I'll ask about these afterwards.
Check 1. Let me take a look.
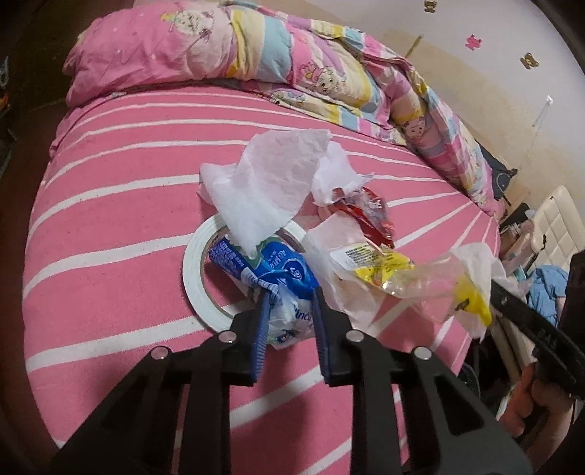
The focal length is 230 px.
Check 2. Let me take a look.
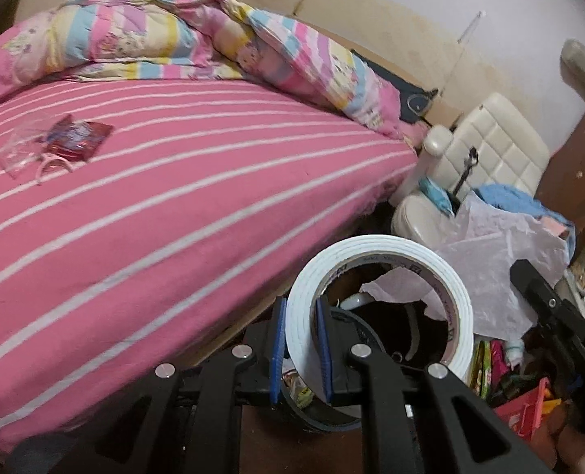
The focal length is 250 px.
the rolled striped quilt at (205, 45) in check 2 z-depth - 565 mm
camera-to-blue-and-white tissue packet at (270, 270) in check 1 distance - 123 mm
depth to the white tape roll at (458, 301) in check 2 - 110 mm
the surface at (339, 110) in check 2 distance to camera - 858 mm
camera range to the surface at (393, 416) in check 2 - 48 mm
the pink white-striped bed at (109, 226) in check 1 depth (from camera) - 137 mm
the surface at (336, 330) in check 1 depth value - 84 mm
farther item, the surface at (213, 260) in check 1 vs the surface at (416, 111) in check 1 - the surface at (416, 111) in check 1
